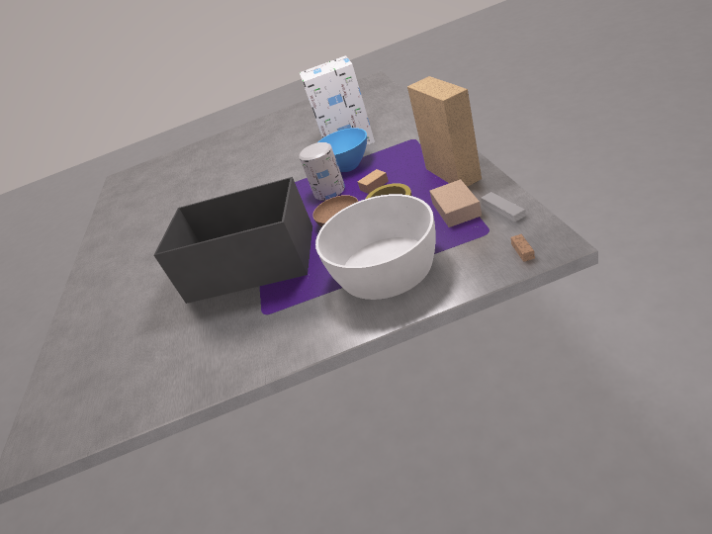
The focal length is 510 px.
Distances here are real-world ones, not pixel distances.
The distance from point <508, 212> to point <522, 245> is 10 cm.
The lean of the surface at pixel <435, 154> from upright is 0 deg.
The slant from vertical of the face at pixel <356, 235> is 16 deg.
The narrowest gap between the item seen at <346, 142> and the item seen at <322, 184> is 1 cm.
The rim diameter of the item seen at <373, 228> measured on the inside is 19 cm.
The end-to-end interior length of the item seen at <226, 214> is 24 cm.
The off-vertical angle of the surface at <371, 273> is 4 deg.
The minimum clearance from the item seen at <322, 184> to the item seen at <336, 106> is 14 cm.
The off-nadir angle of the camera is 54 deg.
